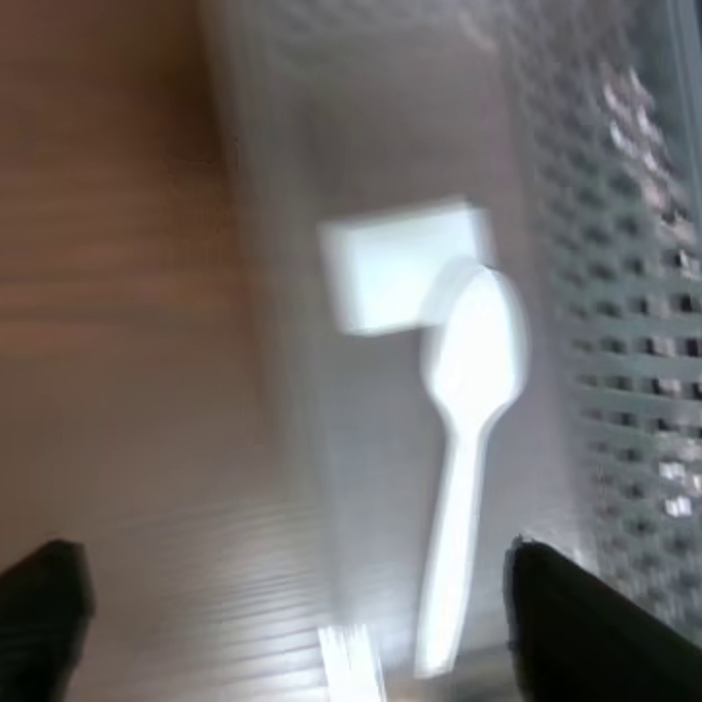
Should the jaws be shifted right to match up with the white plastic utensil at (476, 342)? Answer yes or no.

yes

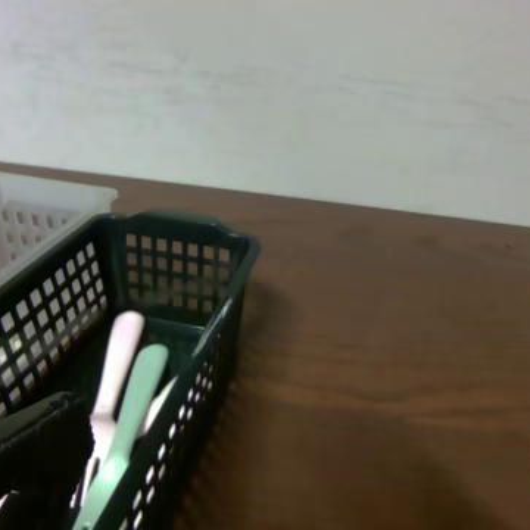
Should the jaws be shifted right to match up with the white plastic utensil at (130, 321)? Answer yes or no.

no

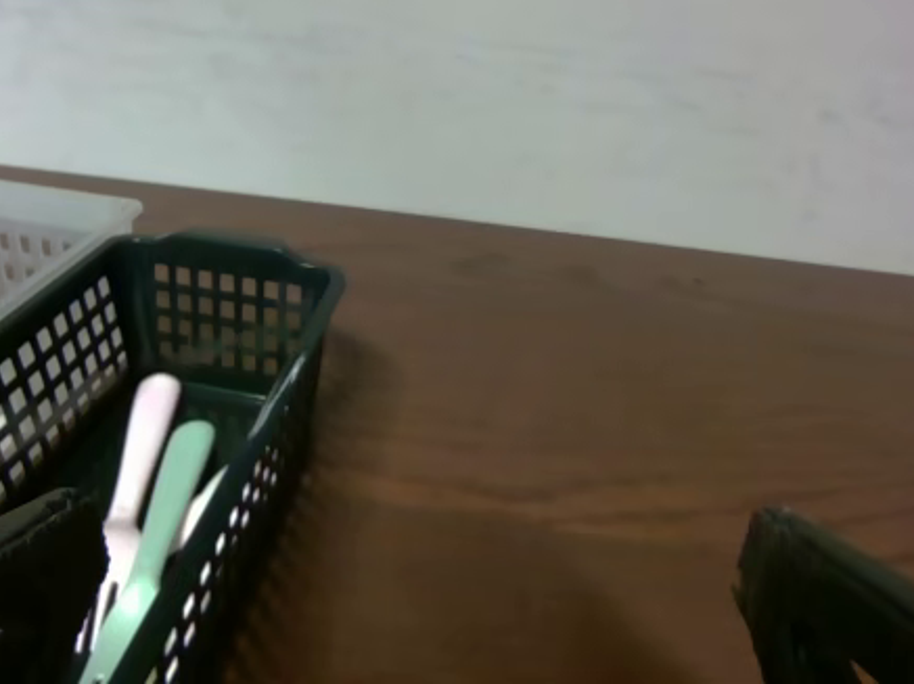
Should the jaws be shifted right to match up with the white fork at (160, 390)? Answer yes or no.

no

